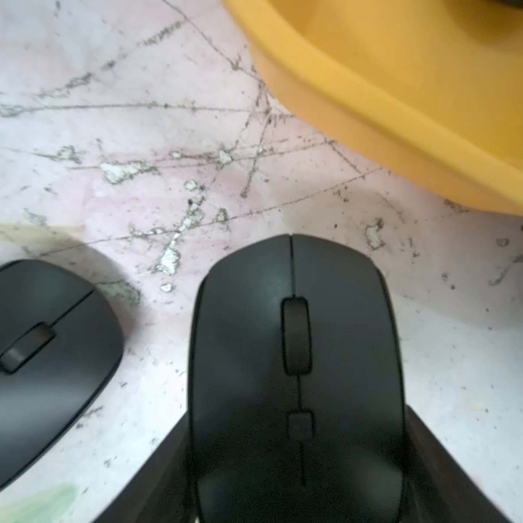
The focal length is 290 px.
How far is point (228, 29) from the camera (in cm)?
11.3
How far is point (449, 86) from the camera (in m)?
0.122
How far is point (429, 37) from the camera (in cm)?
11.9
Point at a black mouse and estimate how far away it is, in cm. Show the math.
Pixel: (297, 375)
Edge pixels: (189, 378), (402, 378)
Apparent span = 402 - 189 = 213 px
Physical span ≈ 5.6 cm
Depth = focal length × physical span / apparent span = 290 × 5.6 / 213 = 7.6 cm
